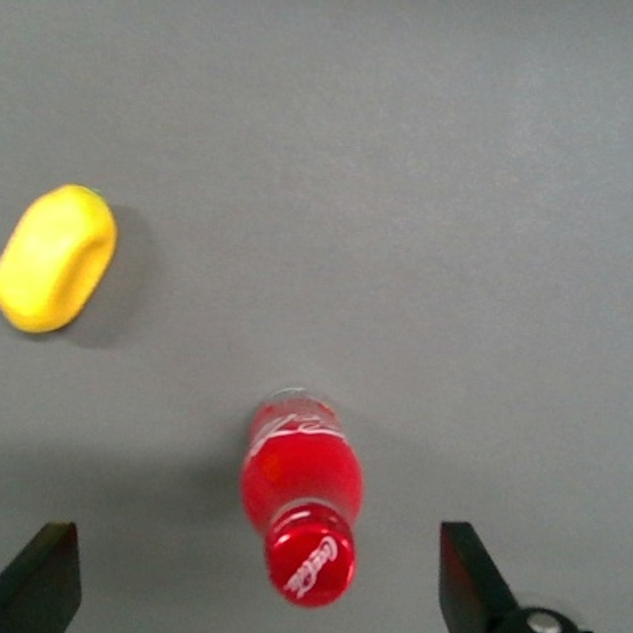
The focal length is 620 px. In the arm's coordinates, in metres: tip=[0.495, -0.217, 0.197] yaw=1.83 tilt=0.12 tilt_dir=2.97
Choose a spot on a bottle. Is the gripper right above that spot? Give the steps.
Bottle: at (317, 485)
Going straight down, the gripper lands at: (255, 466)
Gap right in the image: about 0.021 m
Gap up in the image: about -0.002 m
Image right, in the arm's axes = (cos(yaw), sin(yaw)) = (cos(1.83), sin(1.83)) = (-0.256, 0.967)
Image up, in the arm's axes = (-sin(yaw), cos(yaw)) = (-0.967, -0.256)
Move = gap right * image right + gap up * image up = 0.021 * (-0.256, 0.967) + (-0.002) * (-0.967, -0.256) = (-0.003, 0.021) m
Goal = tip + move = (0.495, -0.217) + (-0.003, 0.021) = (0.492, -0.196) m
Distance to move = sqrt((-0.003)^2 + 0.021^2) = 0.021 m
Lined up (within 0.02 m)? 0.021 >= 0.02, so no
